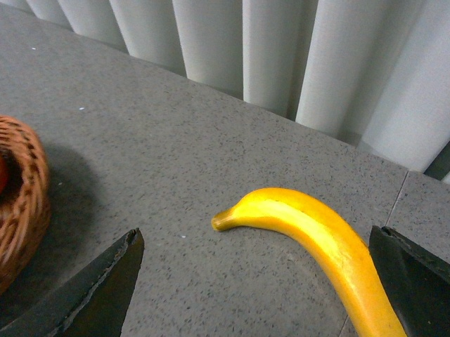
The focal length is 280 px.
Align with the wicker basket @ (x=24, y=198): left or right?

Left, as far as I can tell.

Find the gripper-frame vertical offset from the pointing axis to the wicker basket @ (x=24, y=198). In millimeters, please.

Move 61 mm down.

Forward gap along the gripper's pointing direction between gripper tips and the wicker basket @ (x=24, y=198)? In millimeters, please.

The wicker basket @ (x=24, y=198) is 106 mm ahead.

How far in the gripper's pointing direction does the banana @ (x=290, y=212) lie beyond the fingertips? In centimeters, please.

Around 11.1 cm to go.

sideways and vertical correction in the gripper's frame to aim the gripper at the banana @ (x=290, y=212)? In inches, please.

Go 1.8 in to the right and 3.1 in down.

